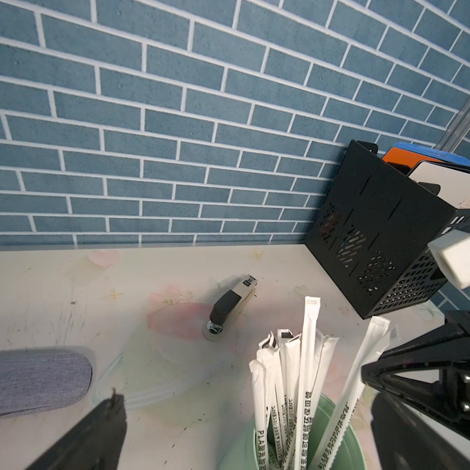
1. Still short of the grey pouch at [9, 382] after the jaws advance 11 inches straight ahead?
no
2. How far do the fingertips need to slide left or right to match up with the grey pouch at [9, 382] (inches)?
10.7 inches left
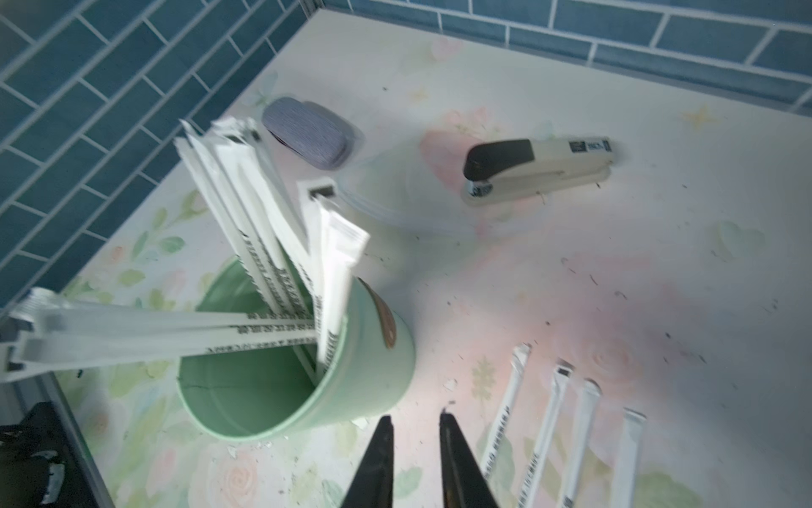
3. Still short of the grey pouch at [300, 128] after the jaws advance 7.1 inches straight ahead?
yes
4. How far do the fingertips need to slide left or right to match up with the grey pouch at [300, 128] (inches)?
6.2 inches left
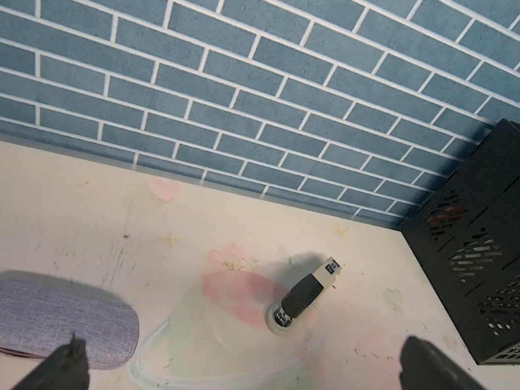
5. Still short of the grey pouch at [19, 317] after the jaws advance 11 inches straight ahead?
no
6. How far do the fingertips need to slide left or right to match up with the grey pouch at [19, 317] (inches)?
8.2 inches left
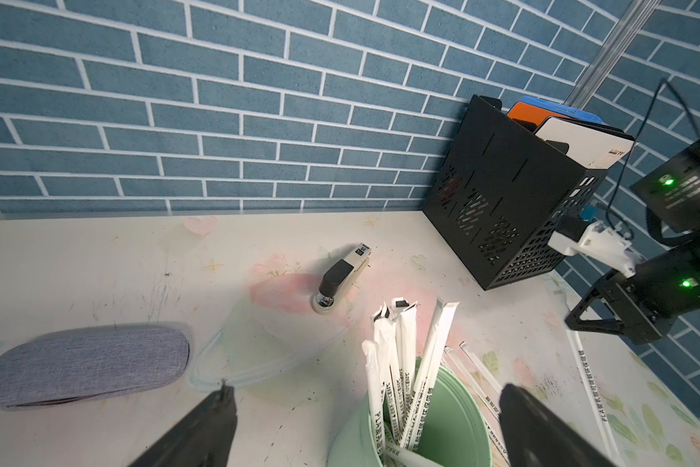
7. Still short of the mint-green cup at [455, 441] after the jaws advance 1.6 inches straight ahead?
yes
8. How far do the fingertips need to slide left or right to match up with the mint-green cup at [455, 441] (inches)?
3.0 inches right
